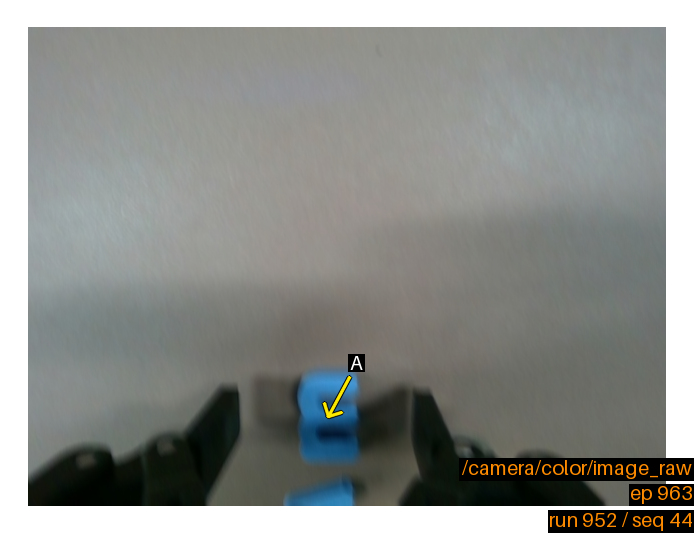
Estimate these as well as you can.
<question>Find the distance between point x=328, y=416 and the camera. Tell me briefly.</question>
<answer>That's 6.1 inches.</answer>
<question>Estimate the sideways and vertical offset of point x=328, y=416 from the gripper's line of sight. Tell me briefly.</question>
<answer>Shift 0.1 inches right and 0.2 inches up.</answer>
